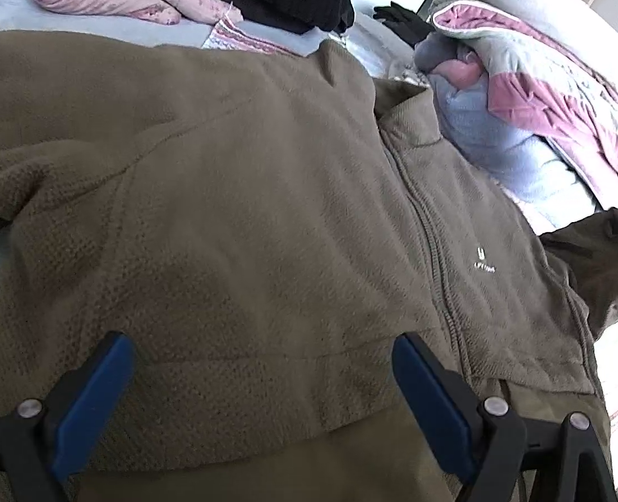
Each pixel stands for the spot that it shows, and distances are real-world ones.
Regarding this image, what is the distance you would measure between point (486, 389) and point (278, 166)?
0.720 feet

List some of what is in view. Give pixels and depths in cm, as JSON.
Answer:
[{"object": "olive-brown fleece jacket", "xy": [263, 204], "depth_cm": 17.4}]

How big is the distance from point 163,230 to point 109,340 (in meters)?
0.054

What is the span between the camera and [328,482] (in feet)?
0.381

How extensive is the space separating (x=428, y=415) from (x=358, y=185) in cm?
19.1

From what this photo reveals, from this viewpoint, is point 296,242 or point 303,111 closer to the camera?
point 296,242

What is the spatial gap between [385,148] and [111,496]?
1.152 ft

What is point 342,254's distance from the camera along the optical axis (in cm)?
19.7

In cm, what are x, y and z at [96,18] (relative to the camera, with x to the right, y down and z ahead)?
(-23.3, -27.2, 27.2)

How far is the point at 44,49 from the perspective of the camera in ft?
0.498

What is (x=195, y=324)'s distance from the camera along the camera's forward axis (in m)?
0.118

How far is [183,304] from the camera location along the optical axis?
0.119 metres

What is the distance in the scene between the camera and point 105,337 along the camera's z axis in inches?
3.47

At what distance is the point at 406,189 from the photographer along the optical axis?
1.035 feet

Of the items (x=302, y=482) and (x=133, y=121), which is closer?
(x=302, y=482)

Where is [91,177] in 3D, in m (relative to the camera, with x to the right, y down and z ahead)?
(-0.092, -0.032, 0.123)

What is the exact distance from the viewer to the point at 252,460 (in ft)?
0.352
